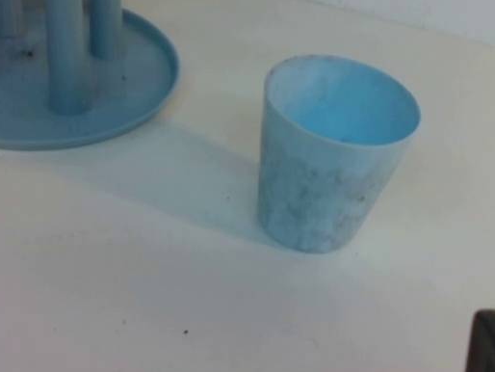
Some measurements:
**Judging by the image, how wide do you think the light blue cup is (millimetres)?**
The light blue cup: about 69 mm.

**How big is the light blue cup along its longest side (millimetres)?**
I'd say 105 mm.

